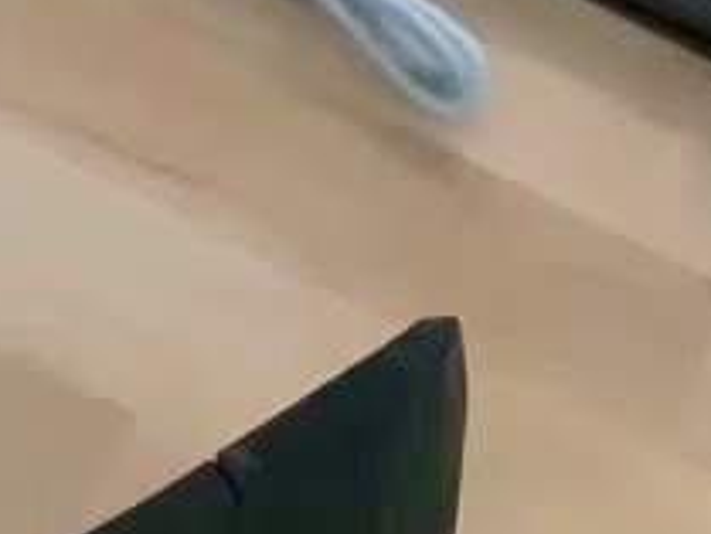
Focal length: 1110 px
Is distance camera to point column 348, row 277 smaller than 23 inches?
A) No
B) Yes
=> B) Yes
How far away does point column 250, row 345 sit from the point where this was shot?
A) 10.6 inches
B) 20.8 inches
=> A) 10.6 inches
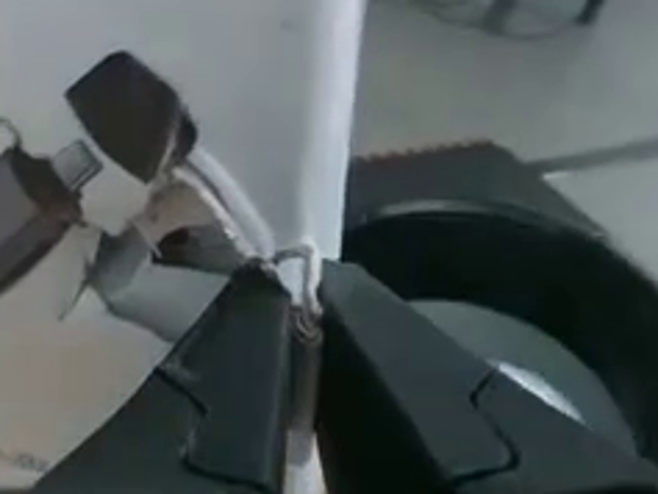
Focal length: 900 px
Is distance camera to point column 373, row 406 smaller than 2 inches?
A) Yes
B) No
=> B) No
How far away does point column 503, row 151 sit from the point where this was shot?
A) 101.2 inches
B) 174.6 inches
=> A) 101.2 inches
